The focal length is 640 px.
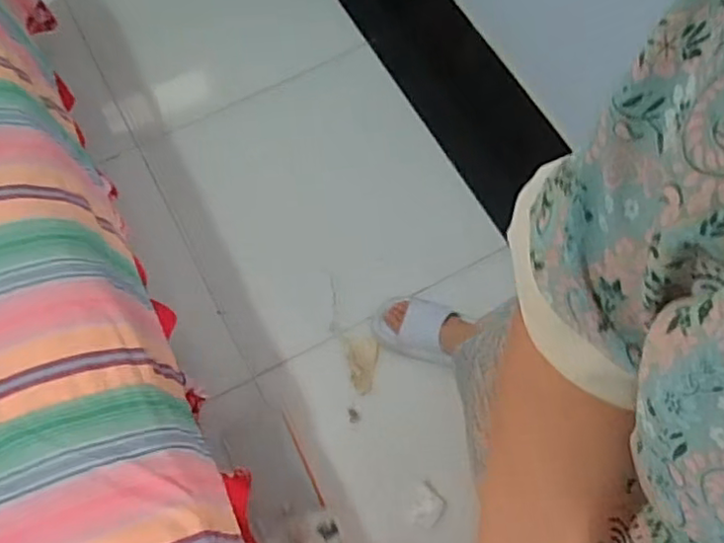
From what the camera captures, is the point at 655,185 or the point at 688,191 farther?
the point at 655,185

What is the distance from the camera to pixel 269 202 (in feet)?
4.895

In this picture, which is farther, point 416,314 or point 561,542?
point 416,314

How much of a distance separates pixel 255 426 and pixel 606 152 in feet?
3.406

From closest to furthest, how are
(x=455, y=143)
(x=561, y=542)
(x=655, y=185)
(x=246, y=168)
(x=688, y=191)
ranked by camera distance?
(x=688, y=191) < (x=655, y=185) < (x=561, y=542) < (x=246, y=168) < (x=455, y=143)

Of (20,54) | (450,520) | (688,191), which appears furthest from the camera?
(450,520)

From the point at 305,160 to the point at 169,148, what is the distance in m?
0.318

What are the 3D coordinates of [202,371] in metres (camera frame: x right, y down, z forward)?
(-0.310, 0.195, 1.217)

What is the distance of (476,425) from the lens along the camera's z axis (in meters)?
0.757

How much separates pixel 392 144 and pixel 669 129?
1378mm

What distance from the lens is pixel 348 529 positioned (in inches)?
44.76

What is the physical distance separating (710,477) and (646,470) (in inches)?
1.31

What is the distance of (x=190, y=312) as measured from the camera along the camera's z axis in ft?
4.188

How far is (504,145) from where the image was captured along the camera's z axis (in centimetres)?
166.8

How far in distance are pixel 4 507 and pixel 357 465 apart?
0.659 m

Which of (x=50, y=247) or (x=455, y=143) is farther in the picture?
(x=455, y=143)

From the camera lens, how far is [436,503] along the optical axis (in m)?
1.165

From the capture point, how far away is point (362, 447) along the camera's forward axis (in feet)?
3.951

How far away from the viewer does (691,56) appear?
0.230m

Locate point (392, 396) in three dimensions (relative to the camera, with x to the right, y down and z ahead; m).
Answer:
(0.057, 0.240, 1.237)

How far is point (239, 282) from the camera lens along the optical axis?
1.432 metres

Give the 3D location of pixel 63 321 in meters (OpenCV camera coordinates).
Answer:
(-0.367, 0.061, 0.754)

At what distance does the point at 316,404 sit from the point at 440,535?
31.9cm
